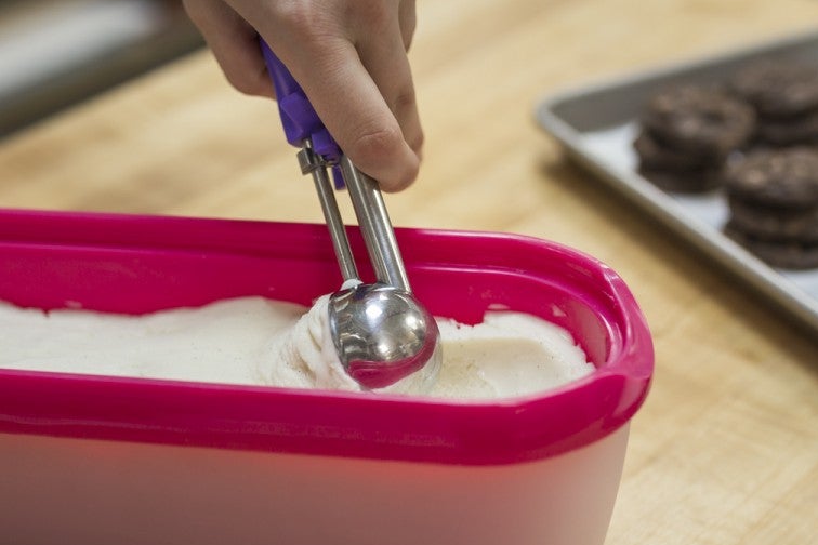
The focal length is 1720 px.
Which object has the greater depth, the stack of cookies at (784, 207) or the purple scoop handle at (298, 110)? The more distant is the stack of cookies.
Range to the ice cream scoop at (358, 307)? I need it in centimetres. I'd estimate 67.0 cm.
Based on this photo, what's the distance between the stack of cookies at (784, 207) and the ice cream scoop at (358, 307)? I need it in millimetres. Close to 381 mm.
